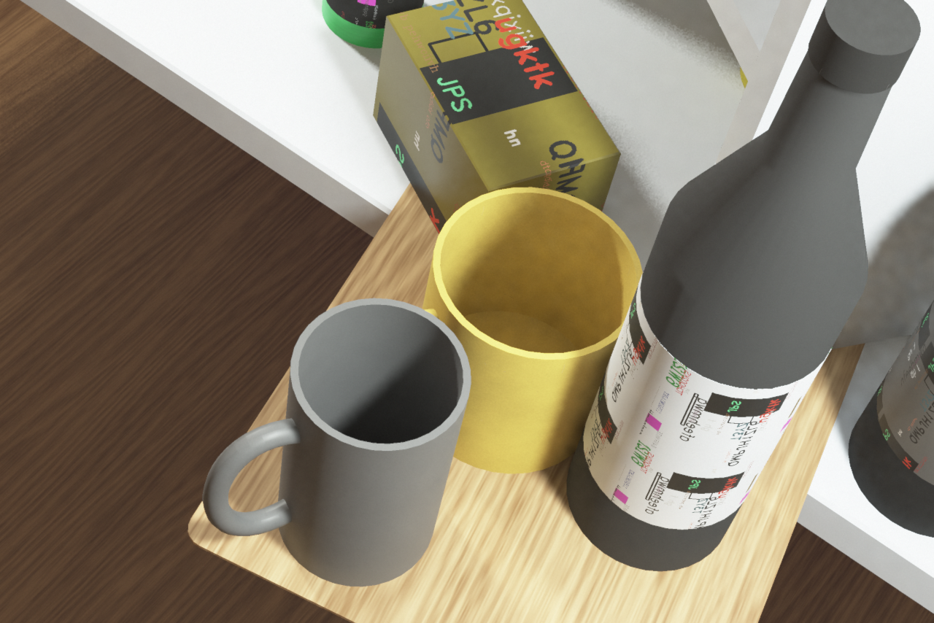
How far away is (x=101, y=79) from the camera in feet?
6.024

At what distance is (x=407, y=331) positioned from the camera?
0.657 meters

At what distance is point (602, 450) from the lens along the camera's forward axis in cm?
68.3

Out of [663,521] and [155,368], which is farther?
[155,368]

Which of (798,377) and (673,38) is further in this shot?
(673,38)

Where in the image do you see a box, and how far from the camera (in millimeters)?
[485,108], 768 millimeters

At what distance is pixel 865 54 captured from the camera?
494 millimetres

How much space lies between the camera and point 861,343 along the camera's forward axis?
0.811m

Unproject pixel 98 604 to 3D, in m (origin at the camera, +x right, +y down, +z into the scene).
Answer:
(-0.330, 0.263, 1.482)

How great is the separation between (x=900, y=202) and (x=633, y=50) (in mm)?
219

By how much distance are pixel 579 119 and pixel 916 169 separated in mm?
160

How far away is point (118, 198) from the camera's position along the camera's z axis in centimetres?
174.5

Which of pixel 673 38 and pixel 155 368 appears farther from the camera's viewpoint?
pixel 155 368

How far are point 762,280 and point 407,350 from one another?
164 mm

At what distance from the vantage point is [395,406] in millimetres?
702

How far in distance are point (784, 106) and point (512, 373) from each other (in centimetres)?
18.8

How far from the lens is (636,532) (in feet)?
2.297

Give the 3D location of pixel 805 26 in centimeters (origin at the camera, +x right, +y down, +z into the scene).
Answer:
(12.1, -10.2, 59.0)
